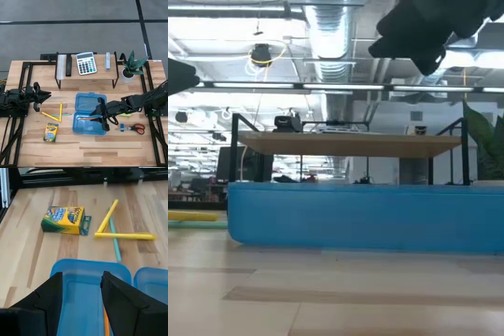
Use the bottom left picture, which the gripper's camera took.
- Left or right: where is the thin teal stick at pixel column 115, row 246 relative to the jaws? Reply in plain English.
- I'm going with right.
- how far ahead along the gripper direction is the thin teal stick at pixel column 115, row 246
Use millimeters. No need to be exact. Reply in plain English.
- That'd be 225 mm.
